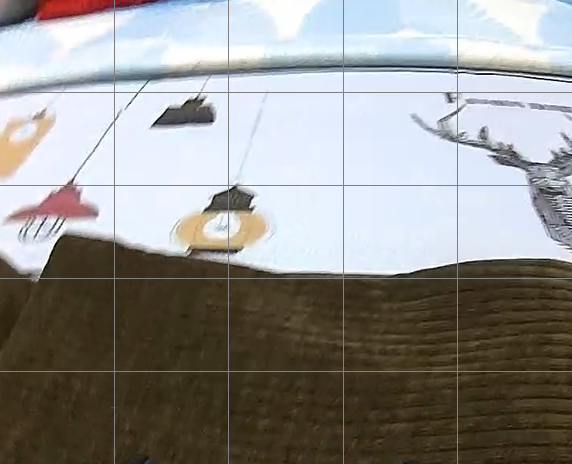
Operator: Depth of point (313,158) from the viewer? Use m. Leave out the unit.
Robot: 0.442
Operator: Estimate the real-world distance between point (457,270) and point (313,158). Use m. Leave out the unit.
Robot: 0.223
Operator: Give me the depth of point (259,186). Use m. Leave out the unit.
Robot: 0.416
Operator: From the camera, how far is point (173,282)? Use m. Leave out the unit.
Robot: 0.243
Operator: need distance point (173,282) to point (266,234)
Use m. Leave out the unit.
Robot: 0.133
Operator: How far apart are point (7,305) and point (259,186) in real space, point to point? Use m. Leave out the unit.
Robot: 0.202
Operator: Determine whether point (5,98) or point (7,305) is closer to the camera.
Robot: point (7,305)
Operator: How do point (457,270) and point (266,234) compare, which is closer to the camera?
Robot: point (457,270)
